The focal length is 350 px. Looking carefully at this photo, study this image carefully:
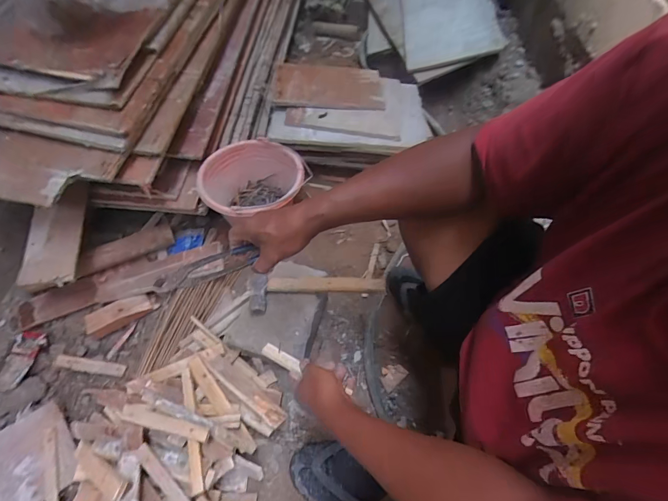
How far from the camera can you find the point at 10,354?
79.4 centimetres

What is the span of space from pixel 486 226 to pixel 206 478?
57.2 centimetres

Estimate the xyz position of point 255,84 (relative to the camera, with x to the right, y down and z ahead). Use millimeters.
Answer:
(-255, -534, 1122)

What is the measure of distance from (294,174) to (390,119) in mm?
334

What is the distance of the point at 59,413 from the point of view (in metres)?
0.722

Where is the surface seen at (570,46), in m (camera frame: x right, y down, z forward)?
(0.660, -0.571, 0.971)

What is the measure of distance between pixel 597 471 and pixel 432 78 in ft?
3.930

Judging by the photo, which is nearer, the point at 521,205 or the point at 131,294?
the point at 521,205

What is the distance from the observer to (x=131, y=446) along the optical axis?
58.9 centimetres

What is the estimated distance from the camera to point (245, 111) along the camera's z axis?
3.553 ft

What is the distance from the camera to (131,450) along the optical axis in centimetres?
58.4

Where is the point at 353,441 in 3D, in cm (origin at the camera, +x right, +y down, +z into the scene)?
(2.1, 20.7, 37.6)

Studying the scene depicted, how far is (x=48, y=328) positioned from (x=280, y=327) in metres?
0.587

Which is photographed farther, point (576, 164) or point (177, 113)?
point (177, 113)

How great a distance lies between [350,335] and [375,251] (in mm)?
239

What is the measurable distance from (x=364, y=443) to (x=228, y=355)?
44.7cm

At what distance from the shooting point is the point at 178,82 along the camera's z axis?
0.859 m

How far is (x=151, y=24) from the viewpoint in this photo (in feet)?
2.657

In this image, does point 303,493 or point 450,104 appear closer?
point 303,493

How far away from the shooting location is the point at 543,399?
30.3 centimetres

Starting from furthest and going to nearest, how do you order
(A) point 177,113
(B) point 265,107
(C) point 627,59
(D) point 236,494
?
1. (B) point 265,107
2. (A) point 177,113
3. (D) point 236,494
4. (C) point 627,59

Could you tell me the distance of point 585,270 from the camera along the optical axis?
0.270m

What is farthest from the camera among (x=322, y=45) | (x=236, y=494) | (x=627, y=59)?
(x=322, y=45)
